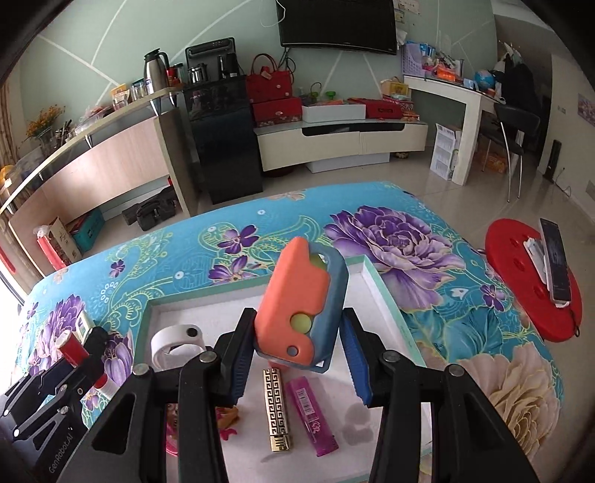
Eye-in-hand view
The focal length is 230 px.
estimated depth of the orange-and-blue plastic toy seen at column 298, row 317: 10.6 centimeters
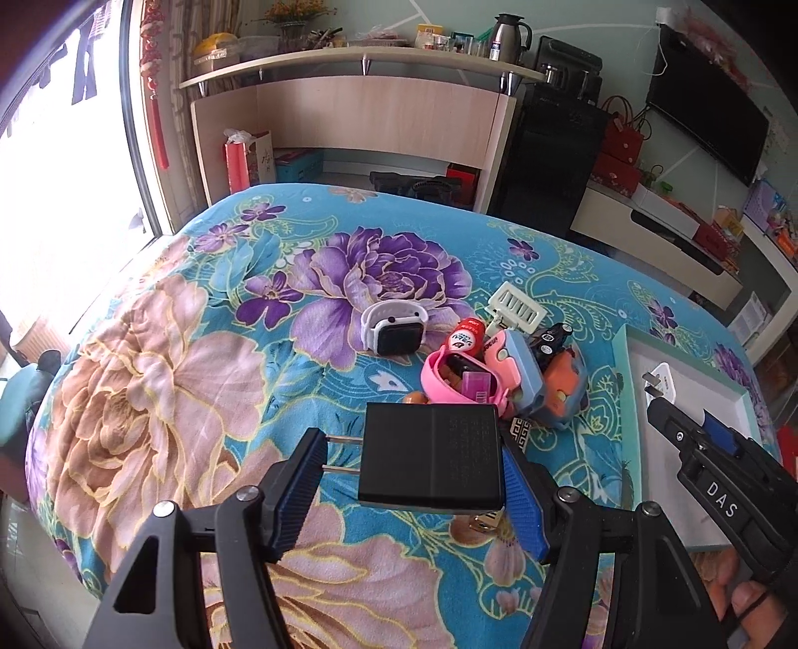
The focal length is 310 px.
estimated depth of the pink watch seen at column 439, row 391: 18.0 centimeters
